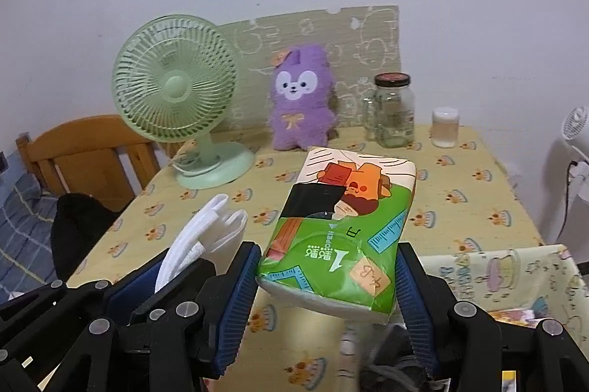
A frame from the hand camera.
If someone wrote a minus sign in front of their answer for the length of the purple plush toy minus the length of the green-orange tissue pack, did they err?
yes
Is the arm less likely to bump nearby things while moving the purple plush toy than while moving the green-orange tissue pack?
no
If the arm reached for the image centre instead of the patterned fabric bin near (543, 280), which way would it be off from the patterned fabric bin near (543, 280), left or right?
left
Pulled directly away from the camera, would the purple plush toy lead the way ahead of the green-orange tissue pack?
yes
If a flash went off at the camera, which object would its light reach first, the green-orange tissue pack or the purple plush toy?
the green-orange tissue pack
